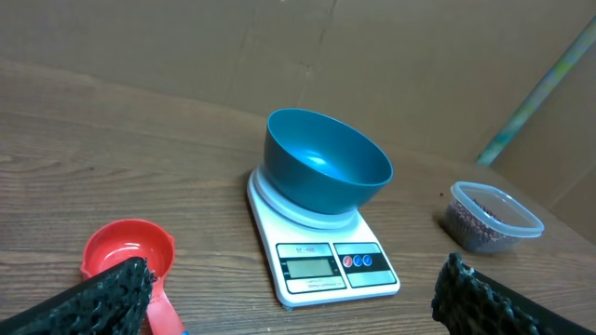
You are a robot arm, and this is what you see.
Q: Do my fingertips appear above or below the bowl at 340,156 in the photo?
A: below
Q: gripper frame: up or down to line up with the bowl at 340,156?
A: down
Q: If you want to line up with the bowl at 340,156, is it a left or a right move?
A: right
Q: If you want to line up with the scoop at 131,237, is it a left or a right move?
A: left
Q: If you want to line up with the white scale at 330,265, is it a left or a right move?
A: right
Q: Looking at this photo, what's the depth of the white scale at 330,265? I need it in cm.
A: 32.4
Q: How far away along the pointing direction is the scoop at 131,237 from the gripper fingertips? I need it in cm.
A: 13.3
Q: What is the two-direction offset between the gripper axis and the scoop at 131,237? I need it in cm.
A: 14.3 left / 9.4 down
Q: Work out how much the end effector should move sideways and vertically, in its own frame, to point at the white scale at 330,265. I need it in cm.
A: 3.3 right / 16.5 down
